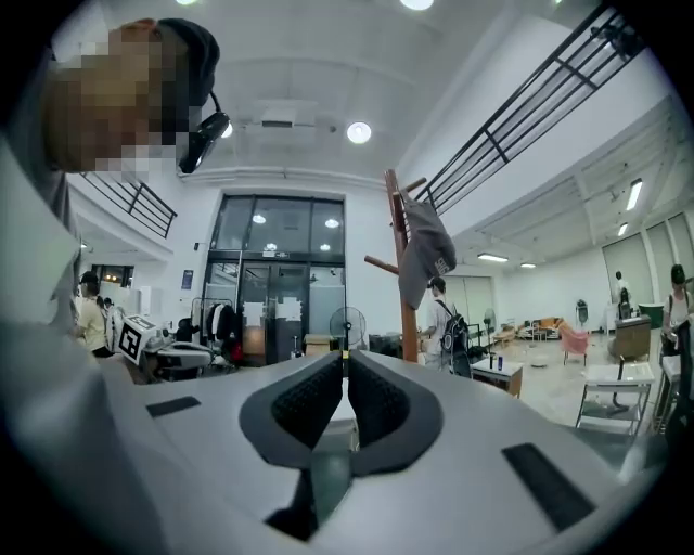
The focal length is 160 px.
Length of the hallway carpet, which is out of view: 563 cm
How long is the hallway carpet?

563 cm

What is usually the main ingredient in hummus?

Chickpeas

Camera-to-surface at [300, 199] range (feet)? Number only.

14.3

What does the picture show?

A fisheye view from a gripper shows a large white room with a wooden coat rack, scattered furniture and several people.

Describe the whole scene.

A gripper with dark textured jaws points into a bright, high-ceilinged room with white walls and railings above. A wooden stand with a grey item hanging on it is near the middle, with tall dark-framed glass doors behind it. Several people stand around among tables, chairs and equipment, and a person with a blurred face is close to the camera on the left.

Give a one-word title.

Workspace

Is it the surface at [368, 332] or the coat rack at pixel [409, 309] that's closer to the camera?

coat rack at pixel [409, 309]

